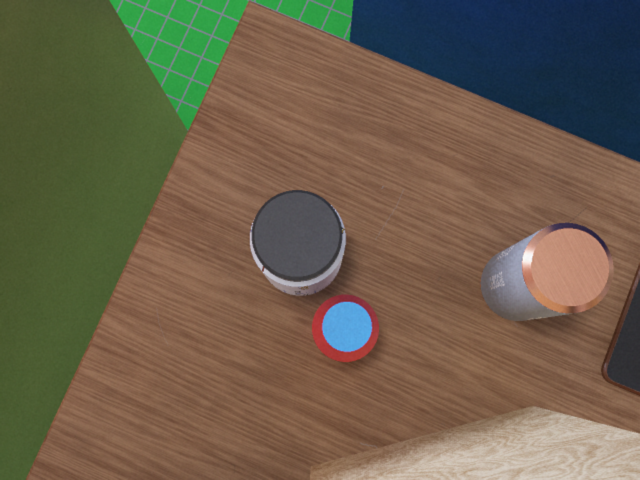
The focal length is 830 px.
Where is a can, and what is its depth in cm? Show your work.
Location: (548, 274)
Opposite edges: (540, 230), (552, 316)
Size in pixels = sqrt((552 - 540)**2 + (316 - 230)**2) = 87 px
Real size ~ 5.2 cm
Distance = focal length * real size / size in pixels = 830 * 5.2 / 87 = 49.6 cm
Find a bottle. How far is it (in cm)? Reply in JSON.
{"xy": [345, 328], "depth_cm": 50.3}
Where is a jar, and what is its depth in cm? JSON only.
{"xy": [298, 242], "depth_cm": 50.1}
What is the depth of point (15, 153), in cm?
76.8
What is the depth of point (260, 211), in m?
0.504
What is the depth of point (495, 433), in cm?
51.8
